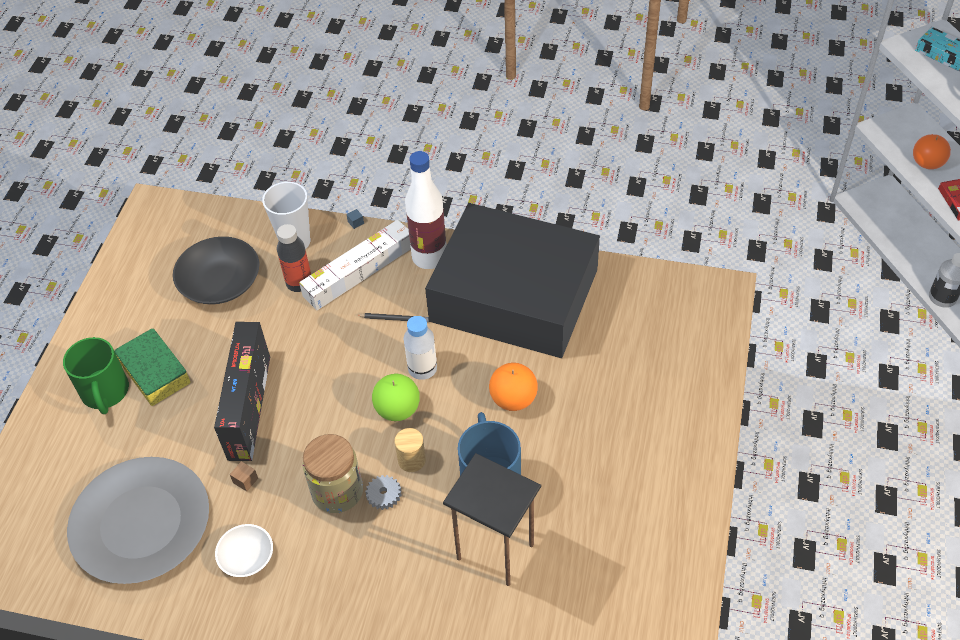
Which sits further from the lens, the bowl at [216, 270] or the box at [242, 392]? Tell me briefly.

The bowl, by depth.

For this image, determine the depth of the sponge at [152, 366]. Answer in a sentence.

That's 1.83 m.

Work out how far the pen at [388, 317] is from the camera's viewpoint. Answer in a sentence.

The camera is 1.91 m from the pen at [388, 317].

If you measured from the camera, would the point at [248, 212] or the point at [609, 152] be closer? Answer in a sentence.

The point at [248, 212] sits closer.

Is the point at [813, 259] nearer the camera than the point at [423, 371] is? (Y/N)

N

